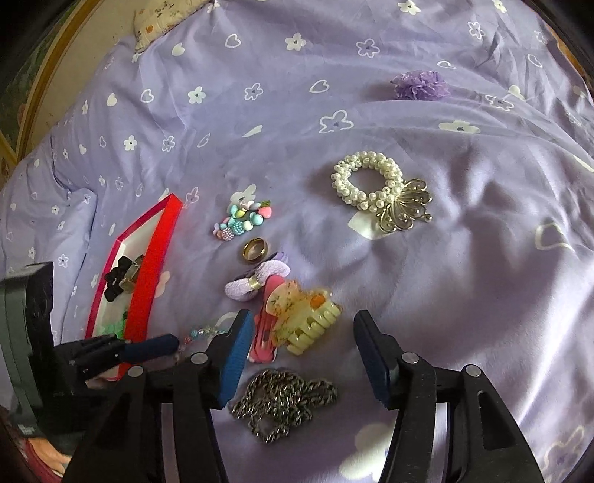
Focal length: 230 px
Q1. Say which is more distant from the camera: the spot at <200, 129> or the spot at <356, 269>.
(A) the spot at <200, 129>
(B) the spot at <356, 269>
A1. A

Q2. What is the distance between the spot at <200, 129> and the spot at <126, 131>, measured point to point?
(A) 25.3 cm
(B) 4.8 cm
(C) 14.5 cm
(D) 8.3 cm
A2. A

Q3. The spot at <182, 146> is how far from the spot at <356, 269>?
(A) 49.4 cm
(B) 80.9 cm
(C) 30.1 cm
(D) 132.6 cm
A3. A

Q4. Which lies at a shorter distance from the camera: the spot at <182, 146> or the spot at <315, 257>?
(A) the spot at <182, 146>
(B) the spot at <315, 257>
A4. B

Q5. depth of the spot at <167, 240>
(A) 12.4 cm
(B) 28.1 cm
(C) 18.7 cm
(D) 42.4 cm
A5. B

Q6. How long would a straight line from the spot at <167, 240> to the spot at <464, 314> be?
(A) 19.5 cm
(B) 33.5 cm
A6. B

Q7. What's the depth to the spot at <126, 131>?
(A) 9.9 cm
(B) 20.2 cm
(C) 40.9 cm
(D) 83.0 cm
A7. C

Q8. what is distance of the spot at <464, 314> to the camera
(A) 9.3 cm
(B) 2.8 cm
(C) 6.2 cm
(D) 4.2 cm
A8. A

